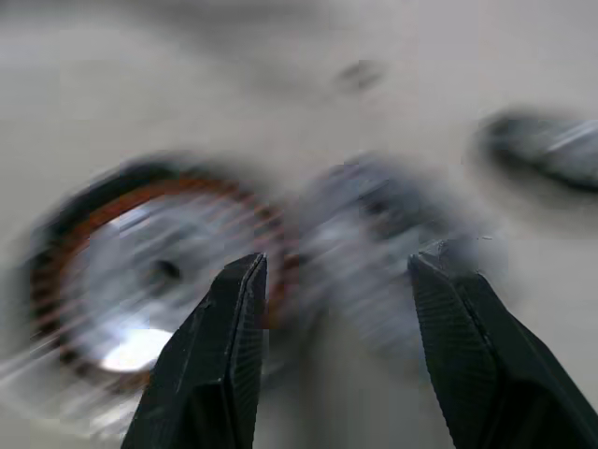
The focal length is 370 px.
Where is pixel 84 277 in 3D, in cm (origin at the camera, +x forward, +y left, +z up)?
(12.6, 7.3, -1.7)

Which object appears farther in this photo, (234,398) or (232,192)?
(232,192)

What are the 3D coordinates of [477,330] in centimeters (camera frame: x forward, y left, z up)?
(6.7, -3.2, -1.9)

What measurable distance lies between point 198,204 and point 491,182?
0.411ft

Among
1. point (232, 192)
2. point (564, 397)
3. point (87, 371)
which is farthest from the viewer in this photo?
point (232, 192)

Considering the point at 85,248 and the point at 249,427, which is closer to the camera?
the point at 249,427

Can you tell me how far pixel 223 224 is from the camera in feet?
0.451

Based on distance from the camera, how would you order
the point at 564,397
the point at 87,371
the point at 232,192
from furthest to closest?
the point at 232,192 > the point at 87,371 > the point at 564,397

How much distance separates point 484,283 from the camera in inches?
3.05

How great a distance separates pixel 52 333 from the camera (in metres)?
0.117

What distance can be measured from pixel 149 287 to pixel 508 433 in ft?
0.356

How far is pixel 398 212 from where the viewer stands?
14.4 cm

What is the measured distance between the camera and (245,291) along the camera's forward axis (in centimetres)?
7.7

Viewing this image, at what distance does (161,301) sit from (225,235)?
0.032 metres

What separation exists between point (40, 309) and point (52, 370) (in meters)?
0.021

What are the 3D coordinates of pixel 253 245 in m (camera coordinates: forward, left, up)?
(0.134, 0.016, -0.007)

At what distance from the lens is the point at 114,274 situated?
0.127m

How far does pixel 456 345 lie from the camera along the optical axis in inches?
2.85

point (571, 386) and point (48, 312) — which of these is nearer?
point (571, 386)

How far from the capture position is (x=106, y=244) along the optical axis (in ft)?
0.430

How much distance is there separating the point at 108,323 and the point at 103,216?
0.039 m

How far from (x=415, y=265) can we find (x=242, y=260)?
0.148ft

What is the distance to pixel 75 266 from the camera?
0.127 meters
